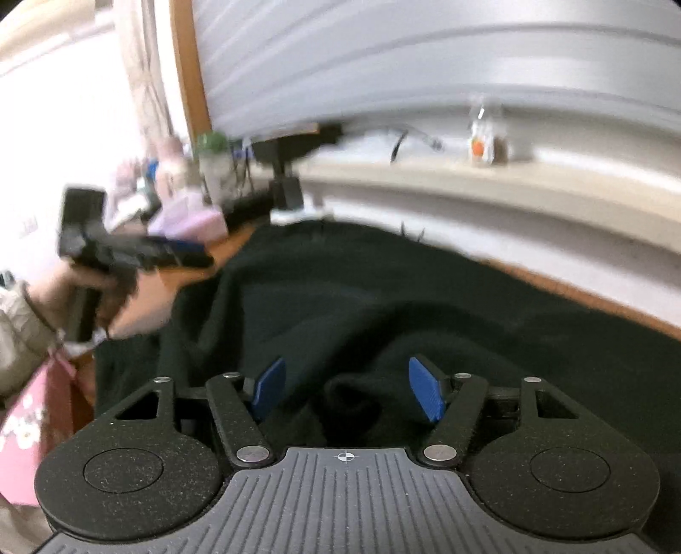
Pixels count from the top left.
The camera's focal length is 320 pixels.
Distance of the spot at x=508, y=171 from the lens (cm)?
29.1 cm
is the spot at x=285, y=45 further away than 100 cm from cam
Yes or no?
no
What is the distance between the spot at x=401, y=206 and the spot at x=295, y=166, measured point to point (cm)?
20.5 cm
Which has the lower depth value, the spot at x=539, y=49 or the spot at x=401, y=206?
the spot at x=539, y=49
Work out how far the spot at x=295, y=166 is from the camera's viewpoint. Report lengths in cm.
52.7 cm
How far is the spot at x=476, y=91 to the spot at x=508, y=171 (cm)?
12.3 cm
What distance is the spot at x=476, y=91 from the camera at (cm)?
31.9 cm
